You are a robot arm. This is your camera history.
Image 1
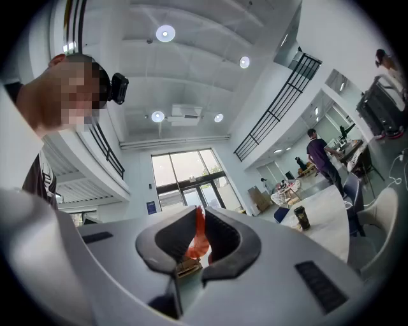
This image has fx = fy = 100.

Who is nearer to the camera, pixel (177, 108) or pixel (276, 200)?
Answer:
pixel (276, 200)
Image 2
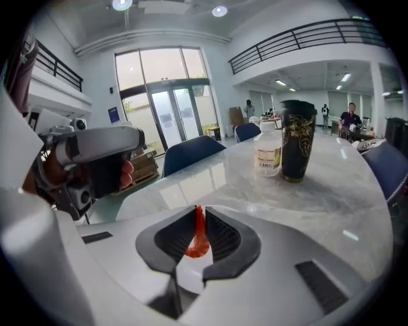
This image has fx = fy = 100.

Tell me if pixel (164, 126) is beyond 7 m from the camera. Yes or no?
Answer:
no
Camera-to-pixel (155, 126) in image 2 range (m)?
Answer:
around 3.08 m
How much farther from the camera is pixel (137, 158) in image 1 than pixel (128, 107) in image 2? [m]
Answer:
1.22 m
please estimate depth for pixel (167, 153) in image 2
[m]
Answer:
around 0.43 m
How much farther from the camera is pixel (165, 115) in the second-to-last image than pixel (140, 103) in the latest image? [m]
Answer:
1.08 m
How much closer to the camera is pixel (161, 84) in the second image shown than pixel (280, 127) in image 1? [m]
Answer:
0.46 m
